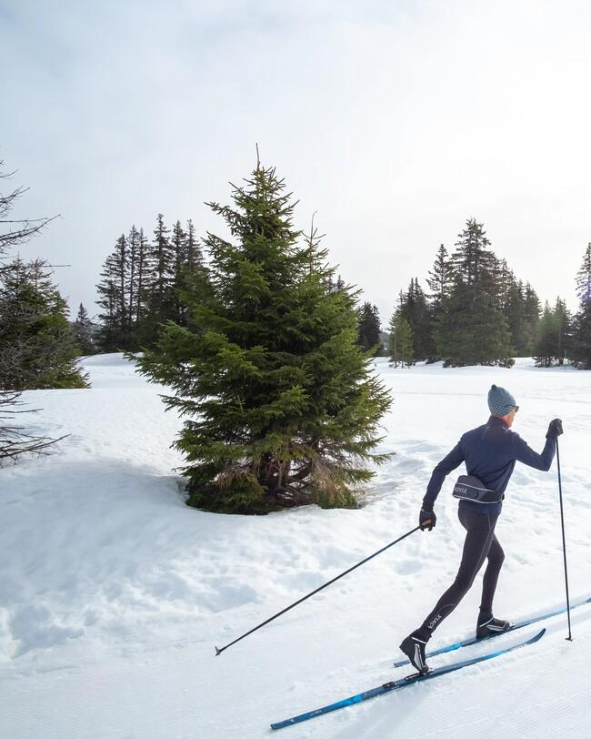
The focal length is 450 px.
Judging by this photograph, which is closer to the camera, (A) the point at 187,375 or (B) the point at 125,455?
(A) the point at 187,375

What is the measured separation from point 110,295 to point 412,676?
193ft

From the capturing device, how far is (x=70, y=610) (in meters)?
4.73

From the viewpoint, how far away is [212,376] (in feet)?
22.8

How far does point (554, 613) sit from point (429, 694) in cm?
184

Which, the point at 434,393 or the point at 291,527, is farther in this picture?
the point at 434,393

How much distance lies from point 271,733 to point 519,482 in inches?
295

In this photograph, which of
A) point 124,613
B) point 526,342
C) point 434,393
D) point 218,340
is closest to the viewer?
point 124,613

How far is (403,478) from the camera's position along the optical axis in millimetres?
9531

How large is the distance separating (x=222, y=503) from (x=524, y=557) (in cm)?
450

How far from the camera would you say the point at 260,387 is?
24.2 ft

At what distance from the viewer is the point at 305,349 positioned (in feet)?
25.0

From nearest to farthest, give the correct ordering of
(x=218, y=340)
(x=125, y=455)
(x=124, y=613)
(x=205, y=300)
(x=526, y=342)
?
(x=124, y=613)
(x=218, y=340)
(x=205, y=300)
(x=125, y=455)
(x=526, y=342)

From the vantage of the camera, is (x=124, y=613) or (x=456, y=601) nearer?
(x=456, y=601)

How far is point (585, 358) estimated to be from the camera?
4788cm

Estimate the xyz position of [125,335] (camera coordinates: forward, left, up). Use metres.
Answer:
(48.19, 18.35, 3.69)

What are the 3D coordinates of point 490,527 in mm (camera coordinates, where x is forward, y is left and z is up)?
(3729, -1633, -1321)

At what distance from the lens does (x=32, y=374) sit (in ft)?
25.7

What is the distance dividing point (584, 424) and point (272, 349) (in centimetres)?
1193

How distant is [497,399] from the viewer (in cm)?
390

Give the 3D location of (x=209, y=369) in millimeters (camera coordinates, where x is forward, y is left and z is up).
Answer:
(6859, 1324, -7)

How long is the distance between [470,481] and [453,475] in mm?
5911

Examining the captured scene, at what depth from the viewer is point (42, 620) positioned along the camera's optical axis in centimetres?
458
